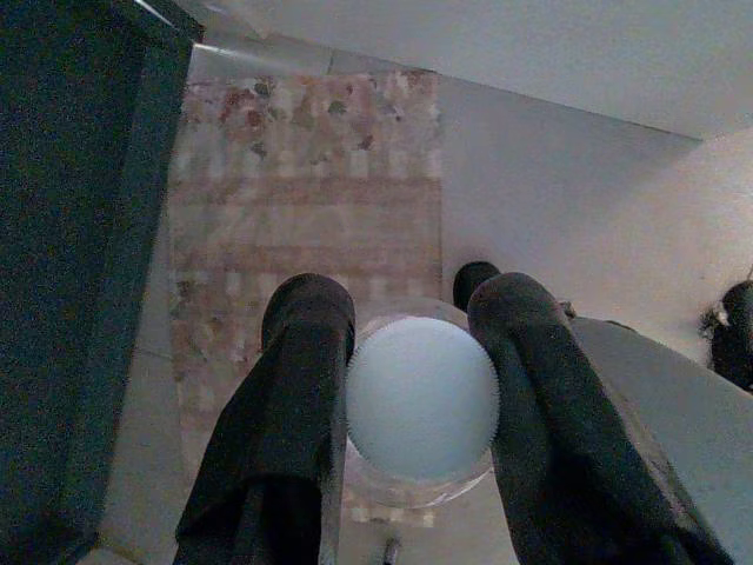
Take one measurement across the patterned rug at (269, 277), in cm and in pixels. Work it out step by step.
Actual size ≈ 37.9 cm
Edges: (172, 280), (440, 273)
Size in the image = sqrt((440 - 172)^2 + (280 - 273)^2) = 268 px
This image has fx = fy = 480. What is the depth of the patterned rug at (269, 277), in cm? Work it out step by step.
Depth = focal length * actual size / size in the image = 480 * 37.9 / 268 = 67.9 cm
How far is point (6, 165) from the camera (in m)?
0.454
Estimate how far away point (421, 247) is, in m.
0.627
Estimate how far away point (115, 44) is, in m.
0.534
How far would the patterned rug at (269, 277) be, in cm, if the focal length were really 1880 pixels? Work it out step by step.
Depth = focal length * actual size / size in the image = 1880 * 37.9 / 268 = 265.9 cm
